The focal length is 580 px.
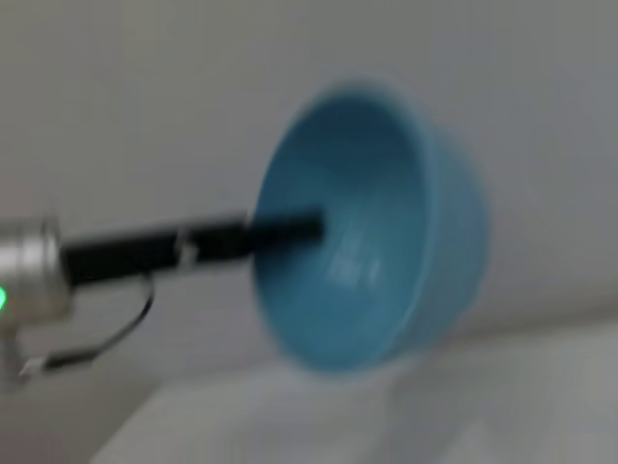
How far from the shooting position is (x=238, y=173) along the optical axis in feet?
1.831

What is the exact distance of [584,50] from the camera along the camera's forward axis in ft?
1.256

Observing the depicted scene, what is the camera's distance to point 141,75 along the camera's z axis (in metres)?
0.542

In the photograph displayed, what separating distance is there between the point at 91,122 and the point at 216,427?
343 mm

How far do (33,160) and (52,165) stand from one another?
0.097ft

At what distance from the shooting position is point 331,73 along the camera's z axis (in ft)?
1.545

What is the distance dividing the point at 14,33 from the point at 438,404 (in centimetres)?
53.1

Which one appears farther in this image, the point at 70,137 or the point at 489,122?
the point at 70,137

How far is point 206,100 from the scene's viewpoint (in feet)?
1.722

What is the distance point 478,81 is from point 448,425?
0.805ft

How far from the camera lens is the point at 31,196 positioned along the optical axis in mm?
736

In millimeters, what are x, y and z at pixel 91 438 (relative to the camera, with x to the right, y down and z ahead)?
(-424, 388, 1118)

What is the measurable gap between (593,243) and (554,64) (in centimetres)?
14.9

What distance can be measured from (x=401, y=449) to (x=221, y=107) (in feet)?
1.047

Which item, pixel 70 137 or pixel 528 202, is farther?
pixel 70 137

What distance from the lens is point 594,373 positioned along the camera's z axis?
1.225 ft

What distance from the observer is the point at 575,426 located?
0.346m

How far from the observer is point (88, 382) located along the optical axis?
1003 millimetres

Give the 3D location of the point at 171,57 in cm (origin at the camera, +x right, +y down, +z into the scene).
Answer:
(-12.7, -15.5, 51.8)

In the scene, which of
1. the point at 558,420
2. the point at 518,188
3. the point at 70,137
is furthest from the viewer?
the point at 70,137

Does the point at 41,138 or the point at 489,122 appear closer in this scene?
the point at 489,122

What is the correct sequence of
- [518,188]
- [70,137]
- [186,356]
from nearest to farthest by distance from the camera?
[518,188] → [70,137] → [186,356]

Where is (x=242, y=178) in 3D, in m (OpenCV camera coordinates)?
(-0.070, -0.053, 0.560)
